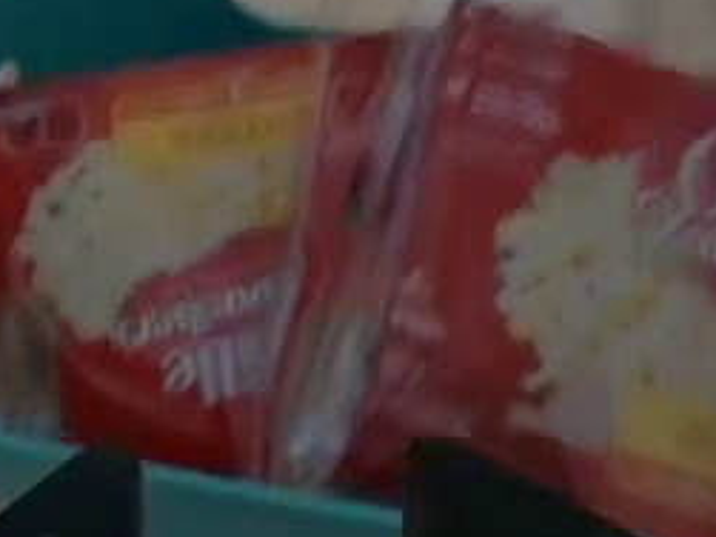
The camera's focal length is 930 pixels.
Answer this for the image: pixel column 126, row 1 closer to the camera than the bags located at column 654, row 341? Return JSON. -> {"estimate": false}
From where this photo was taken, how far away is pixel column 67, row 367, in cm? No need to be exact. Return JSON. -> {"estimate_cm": 19}
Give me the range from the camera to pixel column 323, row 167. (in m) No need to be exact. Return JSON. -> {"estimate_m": 0.21}
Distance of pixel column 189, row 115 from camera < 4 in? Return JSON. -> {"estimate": false}
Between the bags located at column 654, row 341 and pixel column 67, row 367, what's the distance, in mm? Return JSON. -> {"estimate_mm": 119}
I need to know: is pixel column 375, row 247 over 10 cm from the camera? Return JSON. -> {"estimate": true}
